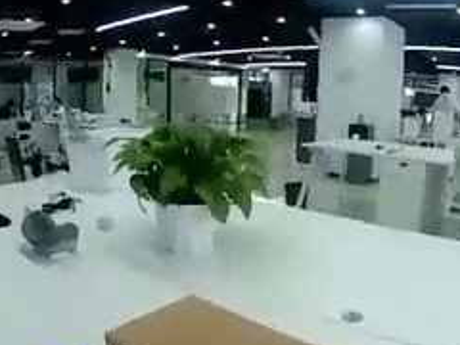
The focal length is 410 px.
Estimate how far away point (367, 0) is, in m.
5.129
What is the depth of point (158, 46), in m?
6.447
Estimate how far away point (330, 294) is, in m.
0.780
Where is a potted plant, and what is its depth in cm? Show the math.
Position in the image: (196, 169)
Endpoints: (165, 124), (221, 222)
Apparent size = √((221 − 165)² + (222 − 124)²) = 113 px
Actual size ≈ 26.1 cm
Distance from the camera = focal length × actual size / apparent size = 410 × 26.1 / 113 = 94.7 cm
